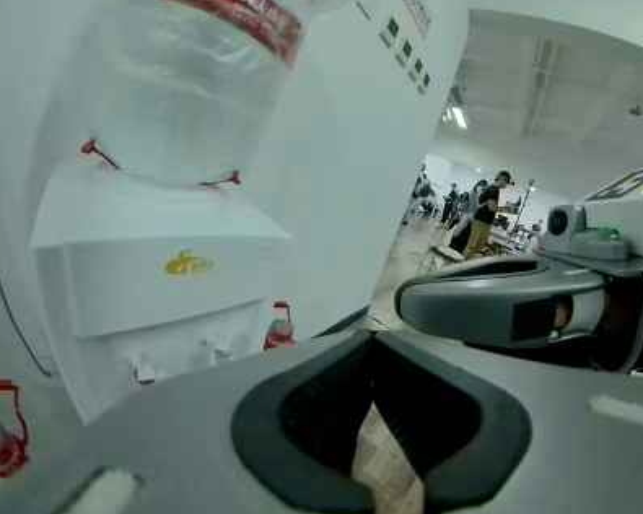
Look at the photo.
I want to know how far the surface at <562, 119> is from the camera. (in centimetres) Answer in a sentence.
Seen from the camera, the surface at <562, 119> lies at a depth of 277.0 cm.
Is it the large bottle @ <209, 15> or the surface at <184, 334> that's closer to the camera? Answer in a sentence.
Looking at the large bottle @ <209, 15> and the surface at <184, 334>, what sits nearer the lens is the large bottle @ <209, 15>.
Please compute the straight-line distance between the surface at <323, 196> and the large bottle @ <209, 15>. (in centimetres) Reply in plain English.
Straight-line distance, the surface at <323, 196> to the large bottle @ <209, 15>: 65.6 cm.
Estimate depth: the surface at <401, 140>. (in centimetres) Answer in a sentence.
Looking through the camera, the surface at <401, 140> is about 98.5 cm away.
